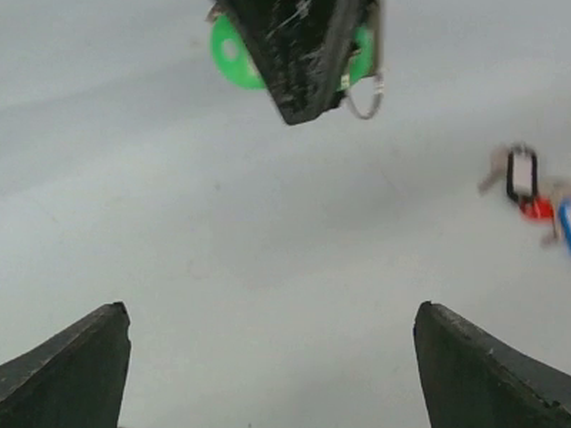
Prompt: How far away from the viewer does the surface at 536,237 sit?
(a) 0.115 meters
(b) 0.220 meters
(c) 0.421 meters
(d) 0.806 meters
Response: c

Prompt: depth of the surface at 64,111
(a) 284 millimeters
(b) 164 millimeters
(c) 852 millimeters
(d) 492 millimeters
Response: d

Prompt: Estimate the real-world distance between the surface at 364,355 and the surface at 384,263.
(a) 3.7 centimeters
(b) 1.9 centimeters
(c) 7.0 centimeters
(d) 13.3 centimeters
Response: c

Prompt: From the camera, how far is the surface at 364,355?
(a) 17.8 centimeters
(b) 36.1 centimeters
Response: b

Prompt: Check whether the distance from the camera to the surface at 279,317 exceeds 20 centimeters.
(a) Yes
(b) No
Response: a

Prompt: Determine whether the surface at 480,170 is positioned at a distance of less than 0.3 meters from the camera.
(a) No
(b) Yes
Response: a

